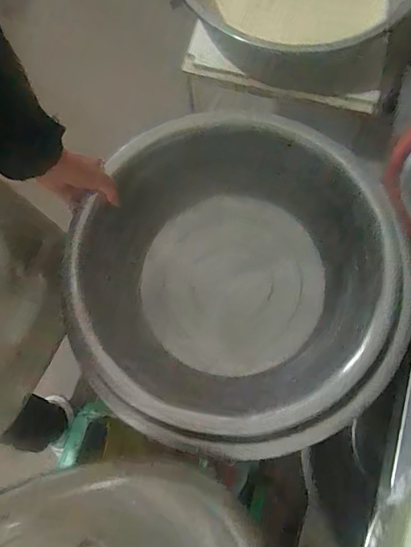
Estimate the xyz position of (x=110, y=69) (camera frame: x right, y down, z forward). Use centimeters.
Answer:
(-39.5, -86.0, 173.6)

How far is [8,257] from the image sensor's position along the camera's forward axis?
0.634m

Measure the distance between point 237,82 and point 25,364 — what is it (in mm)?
717

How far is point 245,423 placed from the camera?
53.6 centimetres

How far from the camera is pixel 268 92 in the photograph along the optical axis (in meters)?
0.871

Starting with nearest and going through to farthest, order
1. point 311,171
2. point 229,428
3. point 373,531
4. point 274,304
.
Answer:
point 373,531 < point 229,428 < point 311,171 < point 274,304

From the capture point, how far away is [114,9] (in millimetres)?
1624

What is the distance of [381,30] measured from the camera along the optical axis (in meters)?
0.729

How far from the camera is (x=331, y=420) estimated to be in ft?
1.844

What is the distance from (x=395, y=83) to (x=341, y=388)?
3.308 ft

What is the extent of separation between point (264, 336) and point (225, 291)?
11.1 cm

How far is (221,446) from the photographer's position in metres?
0.560

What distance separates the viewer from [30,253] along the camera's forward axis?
0.655m

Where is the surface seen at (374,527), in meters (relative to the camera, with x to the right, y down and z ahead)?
(0.182, 0.274, 0.415)

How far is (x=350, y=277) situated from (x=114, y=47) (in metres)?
1.512

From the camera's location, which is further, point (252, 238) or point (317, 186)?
point (252, 238)

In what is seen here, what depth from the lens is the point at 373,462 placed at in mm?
797

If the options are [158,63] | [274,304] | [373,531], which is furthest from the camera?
[158,63]

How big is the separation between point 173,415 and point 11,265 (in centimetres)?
34.0

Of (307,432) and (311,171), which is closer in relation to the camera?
(307,432)

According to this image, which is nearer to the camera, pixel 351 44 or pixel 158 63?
pixel 351 44

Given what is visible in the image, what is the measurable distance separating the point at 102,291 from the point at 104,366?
0.165 metres

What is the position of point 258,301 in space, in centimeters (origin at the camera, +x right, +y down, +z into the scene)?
(10.2, 5.3, 74.9)
